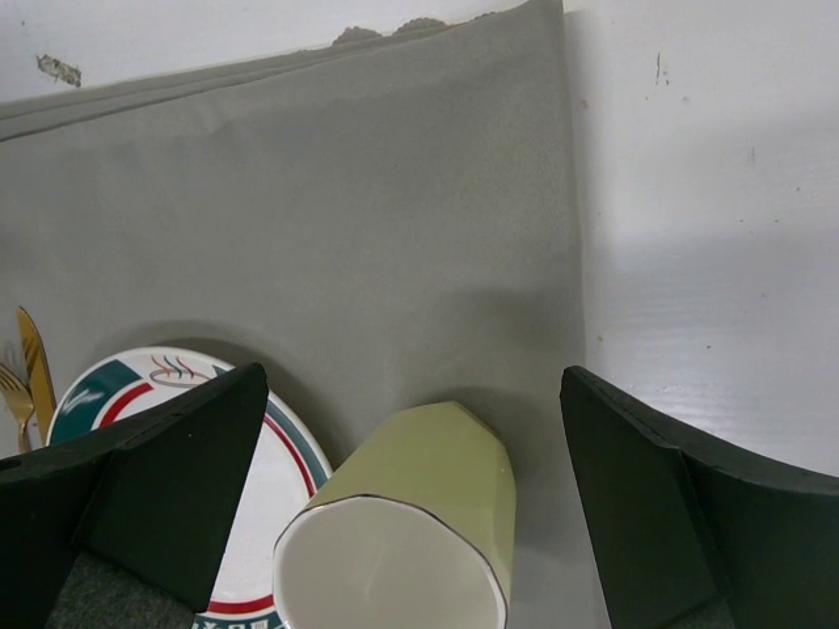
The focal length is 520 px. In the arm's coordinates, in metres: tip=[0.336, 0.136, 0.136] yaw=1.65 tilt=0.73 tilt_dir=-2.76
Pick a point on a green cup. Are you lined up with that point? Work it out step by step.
Green cup: pixel (400, 544)
Going straight down, the gripper lands at: (477, 310)
Offset right in the image: about -0.007 m
Offset up in the image: about -0.060 m
Image right, in the arm's axes = (cos(yaw), sin(yaw)) = (cos(1.65), sin(1.65)) = (-0.079, 0.997)
Image up, in the arm's axes = (-sin(yaw), cos(yaw)) = (-0.997, -0.079)
Move = offset right * image right + offset up * image up = -0.007 * (-0.079, 0.997) + (-0.060) * (-0.997, -0.079) = (0.060, -0.002) m
New position = tip + move = (0.336, 0.136) + (0.060, -0.002) = (0.396, 0.134) m
Length of the move = sqrt(0.060^2 + (-0.002)^2) = 0.060 m
Lined up (within 0.02 m)? 0.060 >= 0.02, so no
